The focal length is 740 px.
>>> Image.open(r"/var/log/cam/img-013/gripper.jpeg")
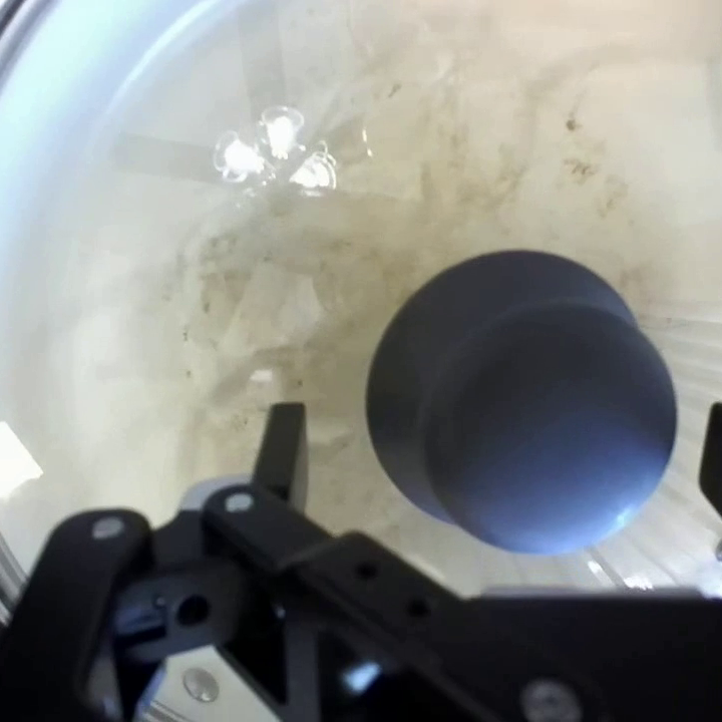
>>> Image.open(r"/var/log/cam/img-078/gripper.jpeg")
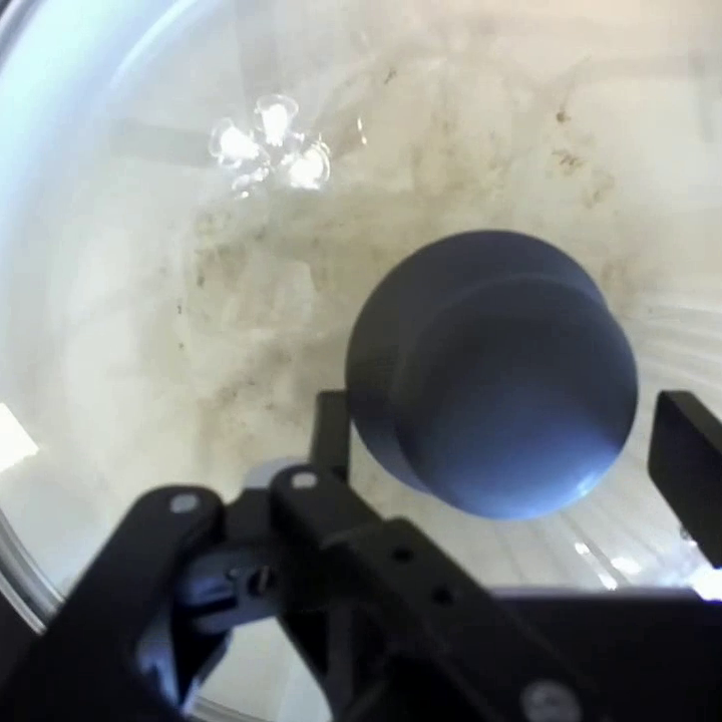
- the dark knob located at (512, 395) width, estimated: 0.064 metres
